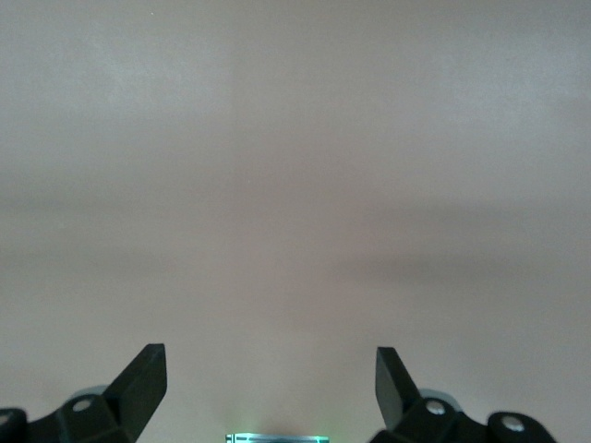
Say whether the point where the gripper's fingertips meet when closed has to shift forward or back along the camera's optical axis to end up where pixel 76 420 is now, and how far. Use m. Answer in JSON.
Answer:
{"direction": "back", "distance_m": 0.065}

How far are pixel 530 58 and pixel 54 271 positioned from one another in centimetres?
80.0

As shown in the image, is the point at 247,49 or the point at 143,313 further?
the point at 143,313

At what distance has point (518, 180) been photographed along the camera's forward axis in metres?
0.544

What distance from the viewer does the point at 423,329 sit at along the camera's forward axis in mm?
613

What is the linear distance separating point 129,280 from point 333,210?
1.164ft

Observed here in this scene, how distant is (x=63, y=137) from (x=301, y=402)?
0.594 meters

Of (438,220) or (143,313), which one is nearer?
(438,220)

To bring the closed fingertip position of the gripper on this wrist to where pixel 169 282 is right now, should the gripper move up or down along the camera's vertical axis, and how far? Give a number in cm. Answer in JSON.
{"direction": "down", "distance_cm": 4.0}

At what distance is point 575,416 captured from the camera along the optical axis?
65.8 cm

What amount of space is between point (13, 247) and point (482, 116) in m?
0.760

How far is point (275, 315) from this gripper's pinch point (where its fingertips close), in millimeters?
454

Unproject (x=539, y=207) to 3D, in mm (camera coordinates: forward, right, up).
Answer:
(556, 380, 25)

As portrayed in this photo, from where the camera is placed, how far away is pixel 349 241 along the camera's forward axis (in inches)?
22.50

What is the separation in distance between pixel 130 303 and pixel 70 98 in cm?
33.2

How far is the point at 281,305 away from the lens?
60.2 centimetres

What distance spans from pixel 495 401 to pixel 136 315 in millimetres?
663

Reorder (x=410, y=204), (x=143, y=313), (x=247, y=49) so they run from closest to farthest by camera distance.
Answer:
(x=247, y=49)
(x=410, y=204)
(x=143, y=313)

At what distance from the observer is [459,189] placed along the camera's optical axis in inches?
21.60

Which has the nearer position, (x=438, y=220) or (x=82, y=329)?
(x=438, y=220)

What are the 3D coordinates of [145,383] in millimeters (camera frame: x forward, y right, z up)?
(129, -56, -59)

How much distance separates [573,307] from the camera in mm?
602

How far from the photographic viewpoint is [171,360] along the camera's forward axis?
631mm

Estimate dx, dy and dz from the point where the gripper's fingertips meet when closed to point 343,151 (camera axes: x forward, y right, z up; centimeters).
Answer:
(37.0, 7.8, 16.6)

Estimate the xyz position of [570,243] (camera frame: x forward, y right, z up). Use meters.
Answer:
(0.571, 0.440, -0.033)

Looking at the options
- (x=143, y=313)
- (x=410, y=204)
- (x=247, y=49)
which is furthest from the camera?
(x=143, y=313)

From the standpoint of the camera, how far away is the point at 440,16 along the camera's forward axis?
19.05 inches
